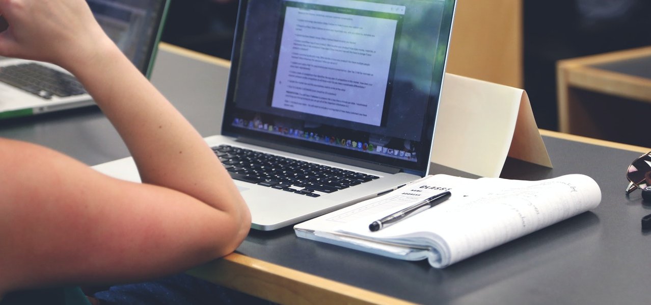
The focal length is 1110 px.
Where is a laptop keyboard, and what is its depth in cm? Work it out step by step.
Pixel: (286, 172)
Opposite edges: (215, 154), (377, 177)
Size in pixels = sqrt((377 - 215)^2 + (177 - 154)^2) = 164 px
Actual size ≈ 18.4 cm
Depth = focal length * actual size / size in pixels = 1110 * 18.4 / 164 = 124.5 cm
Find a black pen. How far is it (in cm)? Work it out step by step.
Pixel: (409, 211)
Opposite edges: (368, 229), (451, 193)
Size in pixels = sqrt((451 - 368)^2 + (229 - 193)^2) = 90 px
Actual size ≈ 8.6 cm
Depth = focal length * actual size / size in pixels = 1110 * 8.6 / 90 = 106.1 cm
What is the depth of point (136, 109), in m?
0.985
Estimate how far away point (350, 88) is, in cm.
129.7
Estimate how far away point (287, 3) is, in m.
1.354
